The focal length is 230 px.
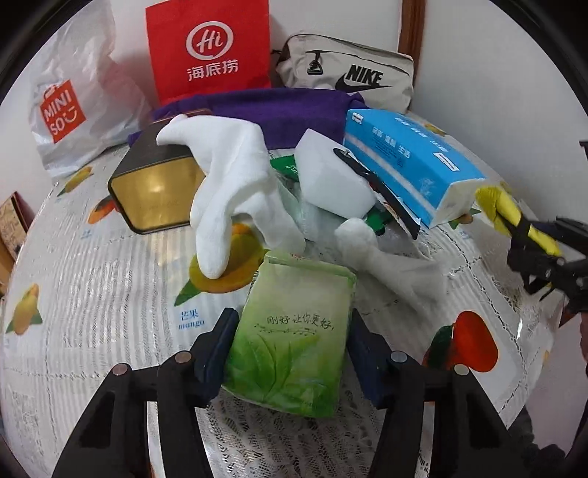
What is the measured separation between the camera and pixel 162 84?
28.1 cm

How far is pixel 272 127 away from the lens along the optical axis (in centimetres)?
23.2

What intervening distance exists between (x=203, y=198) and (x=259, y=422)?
0.134 meters

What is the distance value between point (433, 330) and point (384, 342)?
6.9cm

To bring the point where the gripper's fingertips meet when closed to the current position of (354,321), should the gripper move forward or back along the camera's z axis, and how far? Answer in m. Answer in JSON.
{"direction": "back", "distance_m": 0.033}

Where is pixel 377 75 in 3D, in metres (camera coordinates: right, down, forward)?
(0.194, -0.397, 0.353)

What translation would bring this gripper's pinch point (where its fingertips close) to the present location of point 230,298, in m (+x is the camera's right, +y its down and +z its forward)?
(-0.036, -0.009, 0.003)

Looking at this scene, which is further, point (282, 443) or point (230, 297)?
point (230, 297)

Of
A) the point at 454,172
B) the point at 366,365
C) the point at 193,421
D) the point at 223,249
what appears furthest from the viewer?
the point at 454,172

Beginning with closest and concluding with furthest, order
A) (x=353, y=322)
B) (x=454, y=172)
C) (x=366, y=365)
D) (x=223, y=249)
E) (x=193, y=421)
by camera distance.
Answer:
(x=193, y=421) < (x=366, y=365) < (x=353, y=322) < (x=223, y=249) < (x=454, y=172)

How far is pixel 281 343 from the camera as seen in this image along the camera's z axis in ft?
0.294

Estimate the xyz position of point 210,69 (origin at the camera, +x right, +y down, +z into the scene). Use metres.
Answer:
(-0.147, -0.344, 0.293)

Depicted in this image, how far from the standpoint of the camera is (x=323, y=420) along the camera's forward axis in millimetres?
92

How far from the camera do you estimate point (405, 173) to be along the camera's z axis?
180 millimetres

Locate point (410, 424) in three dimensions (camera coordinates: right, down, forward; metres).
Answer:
(0.034, 0.048, 0.043)

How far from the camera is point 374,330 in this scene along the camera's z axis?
0.404 ft

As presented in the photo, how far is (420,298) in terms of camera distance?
0.135 meters

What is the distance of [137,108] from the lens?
10.77 inches

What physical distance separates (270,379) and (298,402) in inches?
0.60

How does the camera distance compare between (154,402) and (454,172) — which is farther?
(454,172)

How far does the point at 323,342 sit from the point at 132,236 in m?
0.179

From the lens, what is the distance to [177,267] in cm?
14.7

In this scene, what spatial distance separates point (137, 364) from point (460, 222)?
0.995 ft

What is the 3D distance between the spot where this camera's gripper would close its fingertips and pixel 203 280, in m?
0.061

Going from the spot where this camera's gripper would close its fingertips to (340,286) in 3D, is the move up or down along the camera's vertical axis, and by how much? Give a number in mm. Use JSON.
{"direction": "up", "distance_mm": 20}

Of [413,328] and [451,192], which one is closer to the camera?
[413,328]

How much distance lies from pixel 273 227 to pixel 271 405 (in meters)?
0.088
